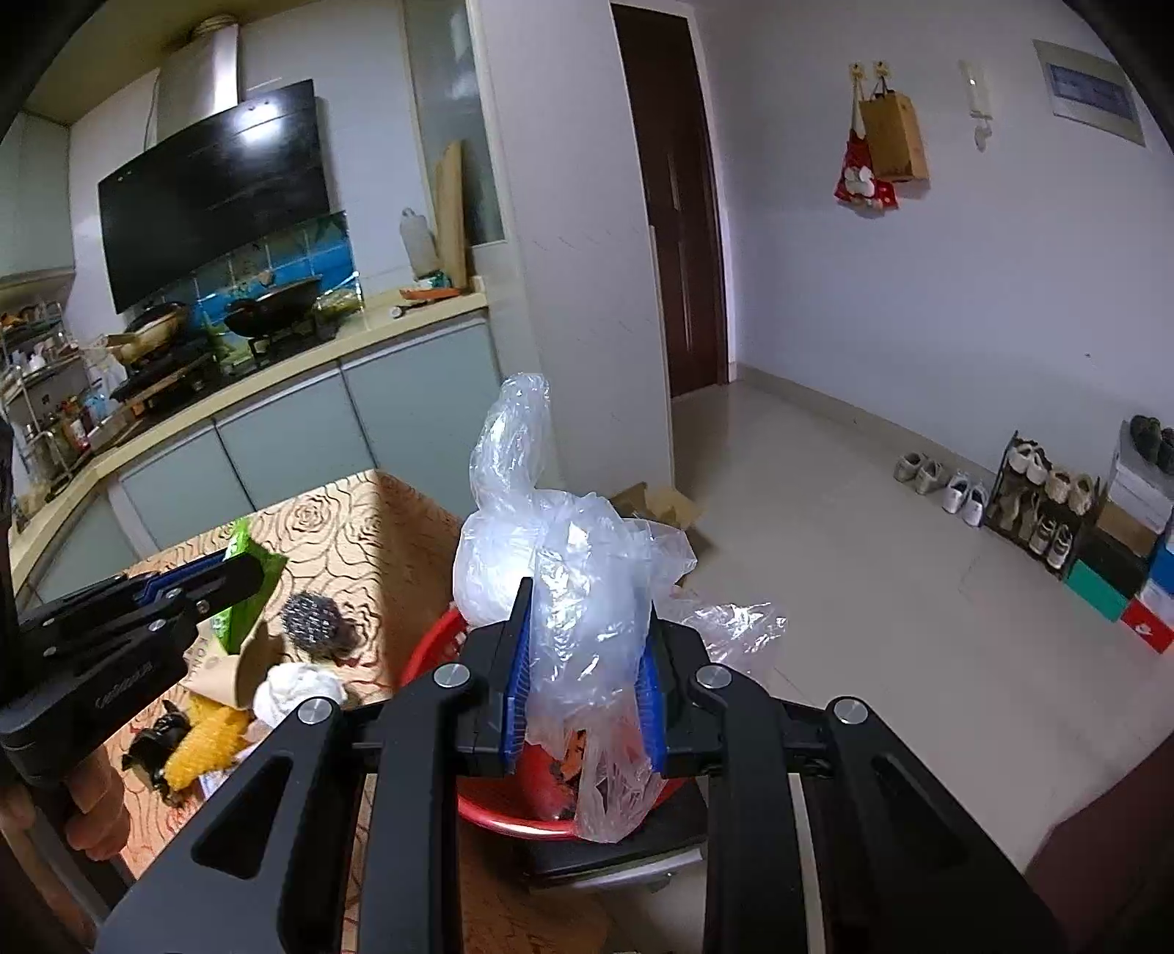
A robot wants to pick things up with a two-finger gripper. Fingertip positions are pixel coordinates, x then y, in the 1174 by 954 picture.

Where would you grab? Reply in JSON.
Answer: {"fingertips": [[291, 660], [355, 609]]}

